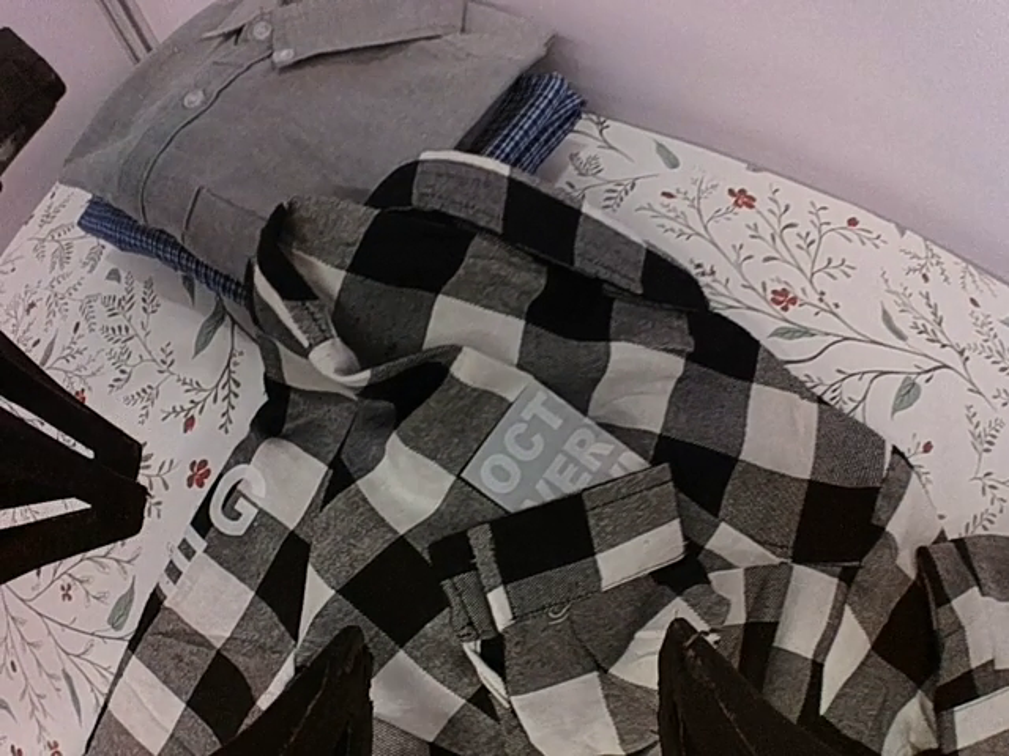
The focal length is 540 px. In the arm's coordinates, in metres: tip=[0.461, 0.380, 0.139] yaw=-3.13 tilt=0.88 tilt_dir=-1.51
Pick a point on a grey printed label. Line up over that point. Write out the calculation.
Grey printed label: at (544, 452)
Spot straight below the gripper: (532, 631)
Error right in the image ≈ 0.007 m
Error up in the image ≈ 0.072 m
Image right, in the arm's axes = (cos(yaw), sin(yaw)) = (cos(-3.13), sin(-3.13)) = (-1.000, -0.012)
Image up, in the arm's axes = (-sin(yaw), cos(yaw)) = (0.012, -1.000)
Move = error right · image right + error up · image up = 0.007 · (-1.000, -0.012) + 0.072 · (0.012, -1.000) = (-0.006, -0.072) m
Goal = tip + move = (0.461, 0.380) + (-0.006, -0.072) = (0.455, 0.308) m
Distance to move = √((-0.006)² + (-0.072)²) = 0.072 m
Lined up already (within 0.02 m)? 0.072 ≥ 0.02, so no
